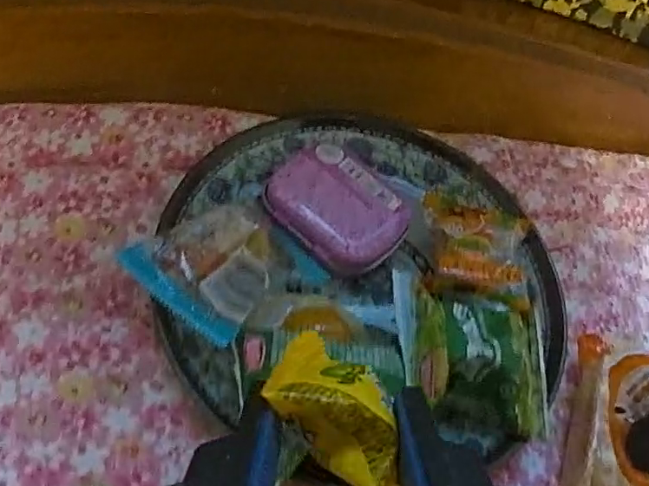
To keep a tool well away from the orange cup, on which side of the yellow candy packet at x=331, y=412 should it wait, left or right in the image? -> left
Is the orange cup lost if only the right half of the frame is kept? -> no
